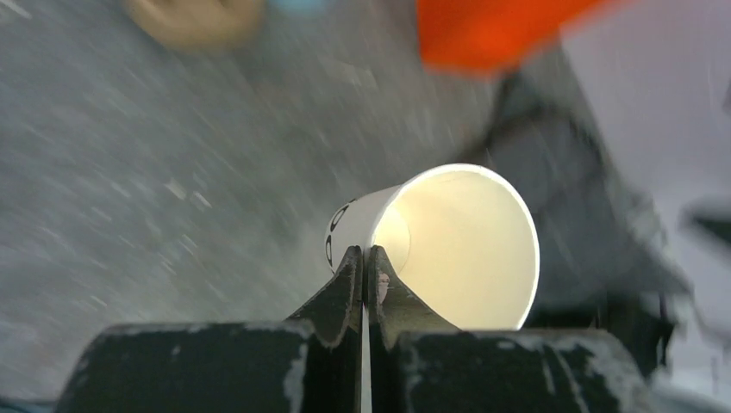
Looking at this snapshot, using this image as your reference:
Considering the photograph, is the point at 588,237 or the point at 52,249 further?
the point at 588,237

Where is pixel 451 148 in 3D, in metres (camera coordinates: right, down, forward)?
(0.106, -0.079, 0.496)

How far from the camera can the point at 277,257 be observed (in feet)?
1.300

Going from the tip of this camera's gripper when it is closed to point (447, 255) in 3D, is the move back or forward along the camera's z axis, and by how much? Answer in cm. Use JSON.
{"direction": "forward", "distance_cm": 6.8}

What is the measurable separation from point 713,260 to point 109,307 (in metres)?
0.856

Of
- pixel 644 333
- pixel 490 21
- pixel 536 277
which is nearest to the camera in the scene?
pixel 536 277

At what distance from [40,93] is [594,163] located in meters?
0.649

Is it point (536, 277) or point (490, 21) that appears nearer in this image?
point (536, 277)

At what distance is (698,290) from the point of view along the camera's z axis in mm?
660

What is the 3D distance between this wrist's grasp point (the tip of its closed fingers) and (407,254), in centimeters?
10.3

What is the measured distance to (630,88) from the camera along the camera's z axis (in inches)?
23.28

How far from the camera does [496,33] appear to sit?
0.390 meters

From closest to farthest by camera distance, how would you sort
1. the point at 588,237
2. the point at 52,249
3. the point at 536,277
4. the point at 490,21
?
the point at 536,277 → the point at 52,249 → the point at 490,21 → the point at 588,237

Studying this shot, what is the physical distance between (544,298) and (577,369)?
1.672 ft

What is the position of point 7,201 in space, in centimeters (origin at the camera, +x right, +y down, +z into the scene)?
(-30.8, -0.5, 31.2)

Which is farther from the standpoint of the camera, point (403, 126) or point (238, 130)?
point (403, 126)

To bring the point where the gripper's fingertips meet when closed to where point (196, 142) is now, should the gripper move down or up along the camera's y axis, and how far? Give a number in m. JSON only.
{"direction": "up", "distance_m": 0.085}

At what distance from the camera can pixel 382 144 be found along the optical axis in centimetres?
45.6

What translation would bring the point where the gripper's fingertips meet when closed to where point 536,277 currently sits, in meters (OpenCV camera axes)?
(0.077, 0.013, 0.021)

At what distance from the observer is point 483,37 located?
0.403 m

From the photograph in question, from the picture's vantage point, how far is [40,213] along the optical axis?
1.051 feet

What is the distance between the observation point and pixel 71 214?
12.94 inches

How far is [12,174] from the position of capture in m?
0.315

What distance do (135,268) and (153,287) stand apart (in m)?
0.024

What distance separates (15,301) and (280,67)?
1.064 feet

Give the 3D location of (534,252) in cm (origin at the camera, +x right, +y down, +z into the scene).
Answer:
(7.5, 2.1, 17.1)

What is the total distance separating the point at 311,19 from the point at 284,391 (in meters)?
0.470
